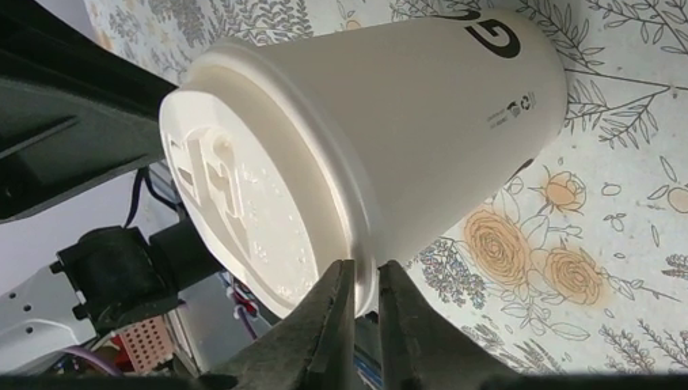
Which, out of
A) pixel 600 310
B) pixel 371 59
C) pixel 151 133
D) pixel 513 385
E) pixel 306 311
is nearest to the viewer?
pixel 513 385

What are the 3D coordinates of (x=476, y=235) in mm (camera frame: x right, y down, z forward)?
(65, 20, 284)

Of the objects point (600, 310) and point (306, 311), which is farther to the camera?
point (600, 310)

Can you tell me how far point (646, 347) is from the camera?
227 mm

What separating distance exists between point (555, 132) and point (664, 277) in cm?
6.6

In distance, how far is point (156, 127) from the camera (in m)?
0.196

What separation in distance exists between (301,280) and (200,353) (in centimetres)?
90.0

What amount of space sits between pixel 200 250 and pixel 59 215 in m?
0.343

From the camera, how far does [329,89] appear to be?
0.496 feet

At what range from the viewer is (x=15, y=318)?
1.585 feet

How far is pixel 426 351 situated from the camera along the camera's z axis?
3.31 inches

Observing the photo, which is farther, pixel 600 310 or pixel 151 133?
pixel 600 310

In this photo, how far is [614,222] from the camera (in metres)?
0.216

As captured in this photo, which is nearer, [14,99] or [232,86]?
[232,86]

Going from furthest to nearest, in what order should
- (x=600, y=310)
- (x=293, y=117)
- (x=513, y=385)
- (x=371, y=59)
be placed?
(x=600, y=310)
(x=371, y=59)
(x=293, y=117)
(x=513, y=385)

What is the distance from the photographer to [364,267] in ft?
0.492

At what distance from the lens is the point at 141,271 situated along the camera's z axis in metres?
0.534

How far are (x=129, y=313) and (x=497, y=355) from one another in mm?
345

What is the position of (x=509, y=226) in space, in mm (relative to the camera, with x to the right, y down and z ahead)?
(75, 14, 264)

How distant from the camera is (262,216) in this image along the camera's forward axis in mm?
161

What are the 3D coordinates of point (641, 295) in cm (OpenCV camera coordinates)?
(11.4, 3.8, 21.9)

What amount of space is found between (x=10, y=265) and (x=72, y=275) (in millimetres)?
352

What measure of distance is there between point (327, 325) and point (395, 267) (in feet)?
0.117
